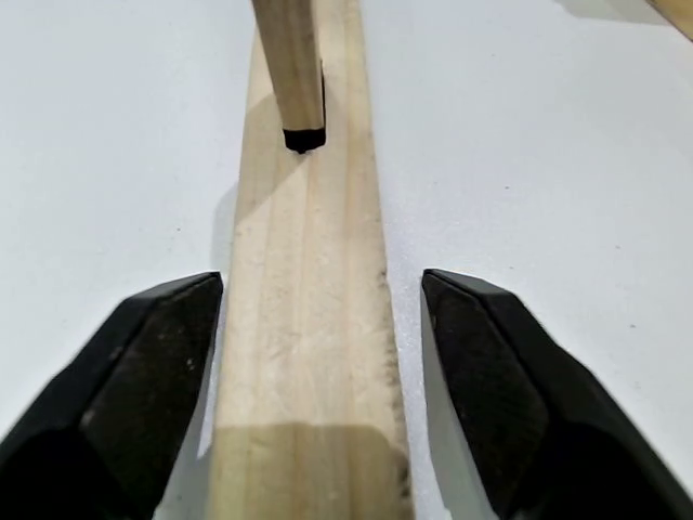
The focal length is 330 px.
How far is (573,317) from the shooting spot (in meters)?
0.09

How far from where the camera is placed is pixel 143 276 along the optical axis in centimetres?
10.1

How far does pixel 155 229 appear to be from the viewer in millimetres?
107

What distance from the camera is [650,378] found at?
0.09 metres

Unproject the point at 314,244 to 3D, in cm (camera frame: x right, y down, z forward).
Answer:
(-0.8, -0.8, 8.4)

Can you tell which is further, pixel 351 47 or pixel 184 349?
pixel 351 47

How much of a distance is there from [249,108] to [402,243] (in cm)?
6.4

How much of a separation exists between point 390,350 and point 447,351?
16 mm

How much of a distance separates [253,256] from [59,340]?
0.06 m

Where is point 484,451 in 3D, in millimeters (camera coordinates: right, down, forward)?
(29, 36, 67)

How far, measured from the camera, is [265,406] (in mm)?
71

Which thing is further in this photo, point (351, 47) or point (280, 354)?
point (351, 47)

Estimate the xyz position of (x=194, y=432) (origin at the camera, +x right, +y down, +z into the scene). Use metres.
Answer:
(-0.039, 0.042, 0.086)

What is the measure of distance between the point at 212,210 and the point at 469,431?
99 mm

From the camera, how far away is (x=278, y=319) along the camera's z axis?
0.08 m

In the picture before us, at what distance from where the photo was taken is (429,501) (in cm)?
8.0

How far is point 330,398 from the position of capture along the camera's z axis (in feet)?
0.23

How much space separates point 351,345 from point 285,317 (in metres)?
0.02

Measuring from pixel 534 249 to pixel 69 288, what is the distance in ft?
0.47

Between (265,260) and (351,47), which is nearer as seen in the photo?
(265,260)

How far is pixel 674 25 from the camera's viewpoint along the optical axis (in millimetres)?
144
